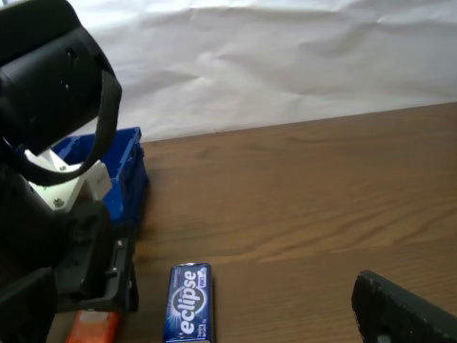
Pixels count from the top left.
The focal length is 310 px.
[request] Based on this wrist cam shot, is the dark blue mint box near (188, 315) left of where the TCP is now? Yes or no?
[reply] Yes.
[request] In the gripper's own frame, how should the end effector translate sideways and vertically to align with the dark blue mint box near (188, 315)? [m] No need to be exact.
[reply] The gripper should go 0.02 metres left and 0.15 metres down.
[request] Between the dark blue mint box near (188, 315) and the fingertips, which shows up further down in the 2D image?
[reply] In the 2D image, the dark blue mint box near (188, 315) appears further down.
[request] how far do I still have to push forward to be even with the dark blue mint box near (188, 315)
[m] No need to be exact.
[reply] 0.10 metres along the approach axis.
